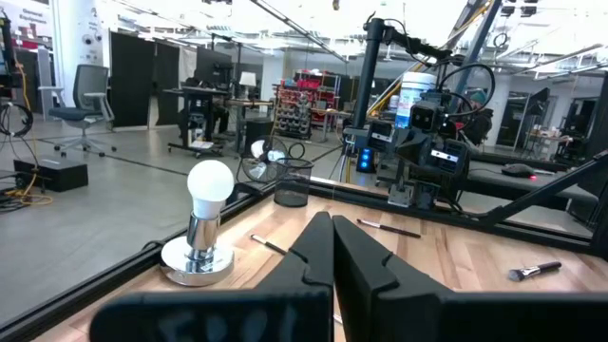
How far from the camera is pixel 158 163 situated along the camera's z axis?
110.19 inches

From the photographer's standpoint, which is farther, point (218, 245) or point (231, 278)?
point (218, 245)

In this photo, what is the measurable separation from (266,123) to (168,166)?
113.9 centimetres

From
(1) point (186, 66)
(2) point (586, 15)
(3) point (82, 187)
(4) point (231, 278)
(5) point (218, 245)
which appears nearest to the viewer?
(4) point (231, 278)

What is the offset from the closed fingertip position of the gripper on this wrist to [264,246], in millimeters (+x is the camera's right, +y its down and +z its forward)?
(-68, 81, 311)

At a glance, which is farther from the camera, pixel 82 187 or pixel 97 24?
pixel 97 24

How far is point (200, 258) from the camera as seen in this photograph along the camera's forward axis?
377mm

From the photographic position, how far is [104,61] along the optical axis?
12.071ft

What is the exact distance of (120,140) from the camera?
3.30m

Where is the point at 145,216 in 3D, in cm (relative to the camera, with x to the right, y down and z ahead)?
(-103.8, 27.4, 197.3)

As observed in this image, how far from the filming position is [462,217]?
57.3cm

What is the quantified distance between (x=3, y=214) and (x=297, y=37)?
3456 millimetres

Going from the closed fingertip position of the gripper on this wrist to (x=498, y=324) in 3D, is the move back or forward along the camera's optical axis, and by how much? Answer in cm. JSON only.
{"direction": "back", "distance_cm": 7.3}

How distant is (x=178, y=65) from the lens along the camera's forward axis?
13.713 ft

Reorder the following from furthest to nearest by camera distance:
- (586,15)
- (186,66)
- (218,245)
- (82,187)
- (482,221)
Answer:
(186,66) > (586,15) > (82,187) > (482,221) > (218,245)

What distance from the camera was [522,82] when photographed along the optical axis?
3.59 meters

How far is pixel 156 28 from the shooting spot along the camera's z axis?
4189mm

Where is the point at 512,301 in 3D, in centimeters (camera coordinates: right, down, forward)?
(2.5, 1.5, 3.6)

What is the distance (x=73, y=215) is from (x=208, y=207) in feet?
6.62

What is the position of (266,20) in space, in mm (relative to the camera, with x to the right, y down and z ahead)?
(-527, -2006, 4005)

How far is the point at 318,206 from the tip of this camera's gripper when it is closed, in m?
0.45

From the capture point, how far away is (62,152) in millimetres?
2678

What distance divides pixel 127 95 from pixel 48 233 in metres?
2.54

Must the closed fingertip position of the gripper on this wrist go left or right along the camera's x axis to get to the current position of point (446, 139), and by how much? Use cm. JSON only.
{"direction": "right", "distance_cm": 23.3}

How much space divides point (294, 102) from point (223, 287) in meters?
3.57

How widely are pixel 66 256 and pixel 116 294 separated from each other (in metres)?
1.61

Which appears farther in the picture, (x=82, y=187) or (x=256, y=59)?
(x=256, y=59)
